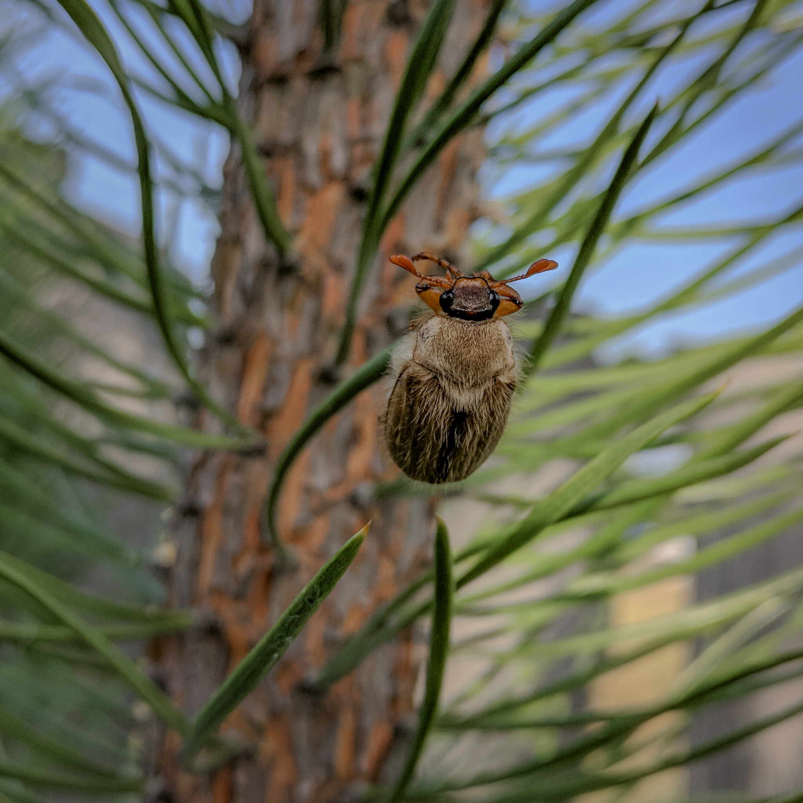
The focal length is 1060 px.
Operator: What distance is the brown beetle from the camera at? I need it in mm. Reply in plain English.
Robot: From where the picture was taken, the brown beetle is about 75 mm away.
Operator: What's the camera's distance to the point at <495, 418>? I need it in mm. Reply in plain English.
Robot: Looking through the camera, the point at <495, 418> is about 77 mm away.
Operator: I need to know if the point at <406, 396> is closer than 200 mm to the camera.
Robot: yes
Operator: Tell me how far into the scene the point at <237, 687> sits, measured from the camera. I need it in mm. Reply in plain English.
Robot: The point at <237, 687> appears at a camera distance of 68 mm.
